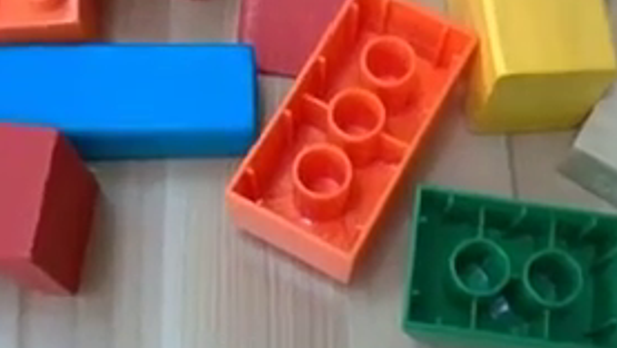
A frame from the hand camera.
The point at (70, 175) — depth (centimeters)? 16.3 cm
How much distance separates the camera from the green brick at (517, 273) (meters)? 0.153 m
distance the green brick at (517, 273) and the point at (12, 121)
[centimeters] 11.9 cm
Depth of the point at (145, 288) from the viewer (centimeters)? 17.1 cm
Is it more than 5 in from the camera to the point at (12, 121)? yes
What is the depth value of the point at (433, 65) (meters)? 0.179 m
